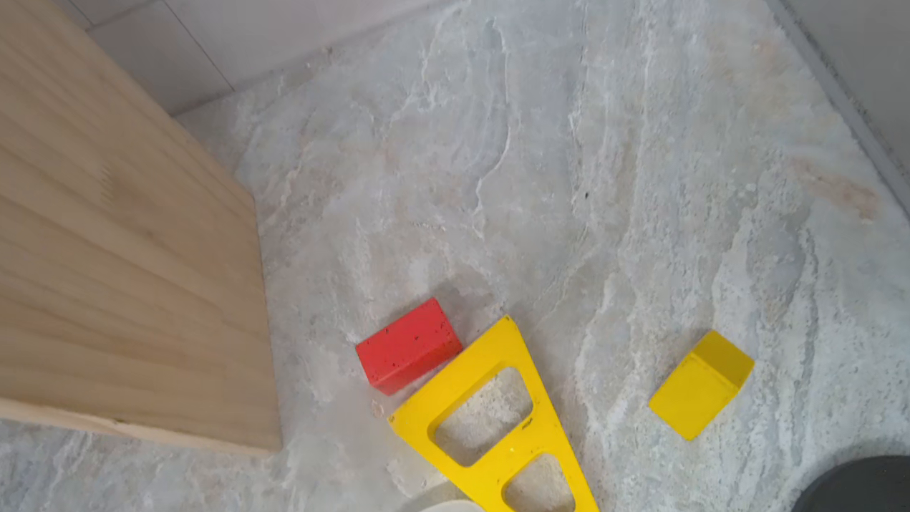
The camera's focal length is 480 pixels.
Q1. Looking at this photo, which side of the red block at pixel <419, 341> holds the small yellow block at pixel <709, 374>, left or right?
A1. right

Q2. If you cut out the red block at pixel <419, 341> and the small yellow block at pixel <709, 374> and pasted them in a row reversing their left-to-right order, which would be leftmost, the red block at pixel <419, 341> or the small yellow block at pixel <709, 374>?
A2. the small yellow block

